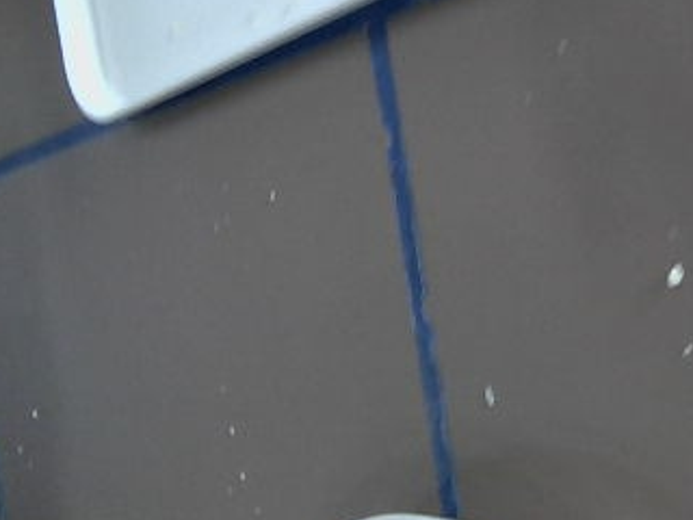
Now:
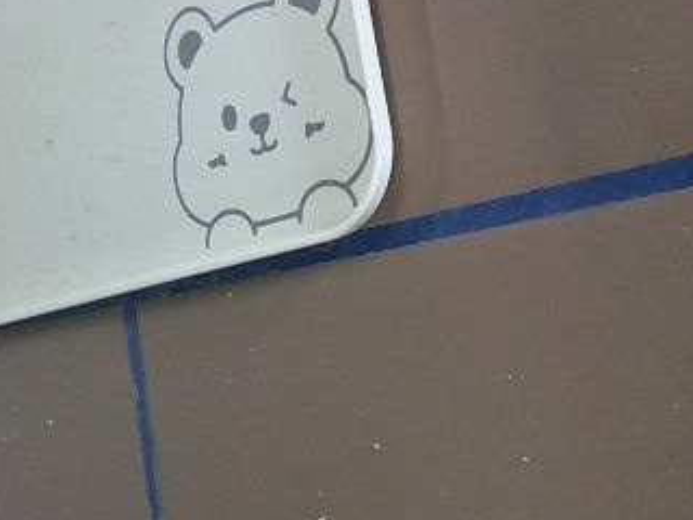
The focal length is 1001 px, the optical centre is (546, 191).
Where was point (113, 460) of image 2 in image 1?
[357, 230]
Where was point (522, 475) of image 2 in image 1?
out of view
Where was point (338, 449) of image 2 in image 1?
out of view
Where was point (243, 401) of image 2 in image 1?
[548, 121]
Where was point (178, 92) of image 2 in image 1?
out of view
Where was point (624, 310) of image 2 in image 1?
out of view
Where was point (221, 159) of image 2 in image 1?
out of view
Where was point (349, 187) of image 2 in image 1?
out of view
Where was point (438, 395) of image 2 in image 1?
out of view
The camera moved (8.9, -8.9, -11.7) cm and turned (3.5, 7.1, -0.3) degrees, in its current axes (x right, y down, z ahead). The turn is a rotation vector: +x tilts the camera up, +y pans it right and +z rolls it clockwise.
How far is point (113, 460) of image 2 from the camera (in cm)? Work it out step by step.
In image 1: (357, 230)
Lens distortion: small
Without the rotation = (357, 230) rotated by (-3.5, -7.1, 0.3) degrees = (223, 292)
Shift in y = 292 - 460 = -168 px
Pixels from centre = 292 - 191 = 101 px
Depth = (focal length · move down - pixels from centre · move ahead) / shift = (1001 · (-8.9) - 101 · (-11.7)) / (-168) = (-8908.9 - (-1181.7)) / (-168) = -7727.2 / (-168) = 46.0 cm
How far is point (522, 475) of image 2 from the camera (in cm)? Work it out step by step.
In image 1: out of view, so can't triangulate
Depth ≈ 33.6 cm
